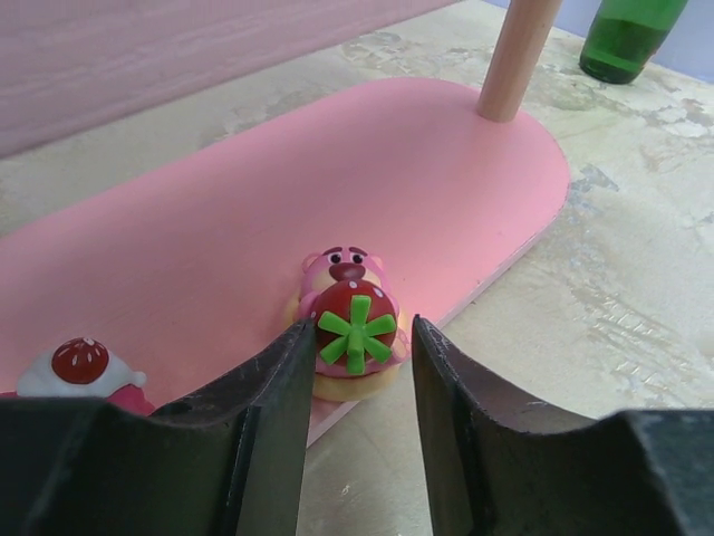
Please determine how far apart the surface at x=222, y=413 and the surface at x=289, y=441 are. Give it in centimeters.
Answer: 3.3
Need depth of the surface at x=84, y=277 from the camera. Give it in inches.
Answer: 8.0
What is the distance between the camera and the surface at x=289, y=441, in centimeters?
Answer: 9.9
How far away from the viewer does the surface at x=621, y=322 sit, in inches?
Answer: 10.0
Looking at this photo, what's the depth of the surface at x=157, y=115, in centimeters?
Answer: 33.4
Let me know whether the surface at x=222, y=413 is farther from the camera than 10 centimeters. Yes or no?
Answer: no
